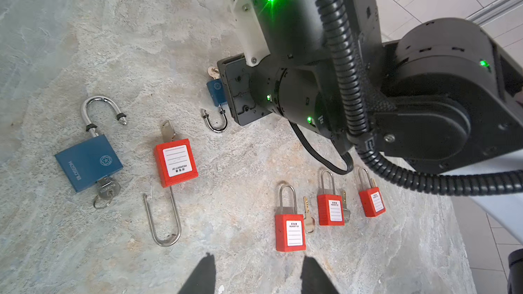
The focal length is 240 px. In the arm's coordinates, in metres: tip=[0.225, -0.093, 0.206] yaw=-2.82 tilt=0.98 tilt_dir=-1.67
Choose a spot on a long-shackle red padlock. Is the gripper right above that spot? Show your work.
Long-shackle red padlock: at (175, 163)
Going straight down, the gripper lands at: (154, 250)
Offset right in the image: about 0.005 m
Offset up in the image: about 0.086 m
Image right, in the arm's axes = (cos(yaw), sin(yaw)) = (cos(-2.82), sin(-2.82)) = (-0.949, -0.316)
Image up, in the arm's axes = (-sin(yaw), cos(yaw)) = (0.316, -0.949)
Move = offset right * image right + offset up * image up = 0.005 * (-0.949, -0.316) + 0.086 * (0.316, -0.949) = (0.022, -0.083) m
Target = tip + move = (0.225, -0.093) + (0.022, -0.083) = (0.247, -0.176) m
Distance to move = sqrt(0.022^2 + (-0.083)^2) = 0.086 m
Lined up (within 0.02 m)? 0.086 >= 0.02, so no
